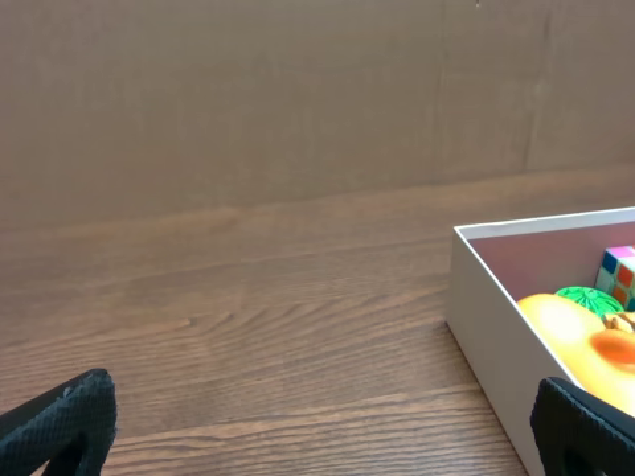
Which has more distance from the camera: the container seen at 494,317 or point 535,339? -> The container seen at 494,317.
Is the separation between point 320,351 and the camera under 450 millimeters? -> Yes.
Depth to point 123,111, please. -> Around 540 millimeters.
What depth would a depth sensor at the camera report for the orange toy seen at 618,370? -> Around 225 millimeters.
